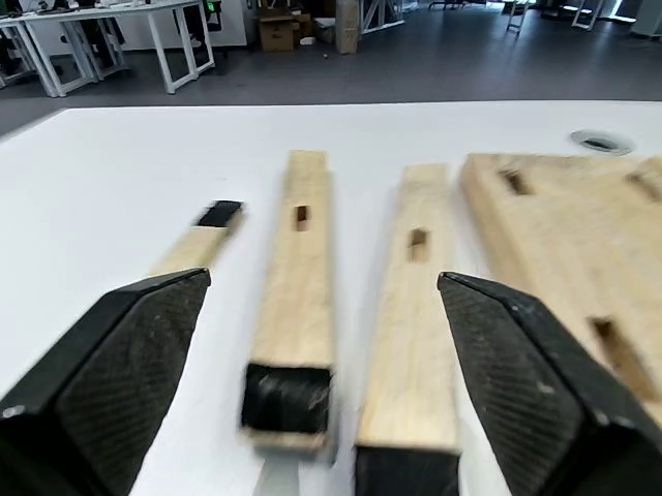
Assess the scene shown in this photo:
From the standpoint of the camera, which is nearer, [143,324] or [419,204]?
[143,324]

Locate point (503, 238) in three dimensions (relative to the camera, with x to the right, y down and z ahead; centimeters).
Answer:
(10.3, -1.6, 18.8)

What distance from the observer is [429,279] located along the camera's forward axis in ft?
0.524

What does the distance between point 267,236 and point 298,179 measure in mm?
51

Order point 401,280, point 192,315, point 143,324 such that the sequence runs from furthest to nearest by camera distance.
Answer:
point 401,280
point 192,315
point 143,324

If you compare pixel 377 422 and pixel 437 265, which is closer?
pixel 377 422

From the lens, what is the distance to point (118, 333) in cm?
5.9

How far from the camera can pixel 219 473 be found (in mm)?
120

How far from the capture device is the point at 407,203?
0.214 meters

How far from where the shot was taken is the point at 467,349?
8.0 centimetres

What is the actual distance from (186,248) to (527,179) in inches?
9.33

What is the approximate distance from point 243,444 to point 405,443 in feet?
0.219

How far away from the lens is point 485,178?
0.742ft

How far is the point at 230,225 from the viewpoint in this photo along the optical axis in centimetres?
21.6

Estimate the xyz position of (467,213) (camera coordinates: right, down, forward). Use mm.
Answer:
(104, -40, 242)

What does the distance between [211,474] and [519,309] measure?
124 millimetres

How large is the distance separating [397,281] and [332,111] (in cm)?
32.9

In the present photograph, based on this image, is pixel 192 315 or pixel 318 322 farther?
pixel 318 322

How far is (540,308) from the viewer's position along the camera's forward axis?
6.4 cm

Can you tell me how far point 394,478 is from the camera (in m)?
0.097

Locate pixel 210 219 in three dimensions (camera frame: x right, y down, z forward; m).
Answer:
(-0.084, -0.031, 0.216)

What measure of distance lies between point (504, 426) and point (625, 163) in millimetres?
285

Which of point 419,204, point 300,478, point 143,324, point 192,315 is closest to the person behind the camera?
point 143,324
